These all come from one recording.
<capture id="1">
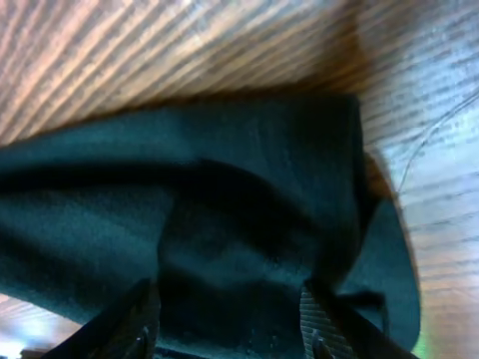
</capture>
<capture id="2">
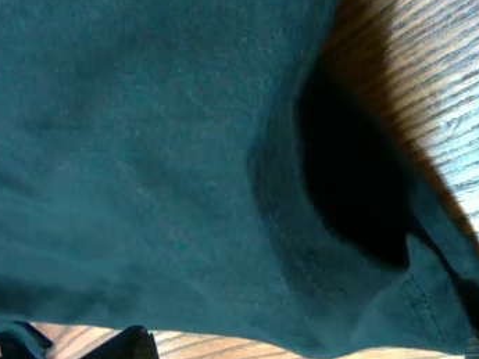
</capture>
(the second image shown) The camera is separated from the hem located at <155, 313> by 25.2 cm.
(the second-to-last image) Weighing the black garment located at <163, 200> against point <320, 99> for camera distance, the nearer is point <320, 99>.
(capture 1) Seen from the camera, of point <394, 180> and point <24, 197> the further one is point <24, 197>.
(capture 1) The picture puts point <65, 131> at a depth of 11.0 cm.
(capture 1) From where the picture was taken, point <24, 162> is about 12.1 cm away.
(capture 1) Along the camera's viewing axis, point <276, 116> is 8.5 cm out.
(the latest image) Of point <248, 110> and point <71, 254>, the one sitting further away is point <71, 254>.
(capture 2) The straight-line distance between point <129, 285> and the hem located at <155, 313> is 2.3 cm.
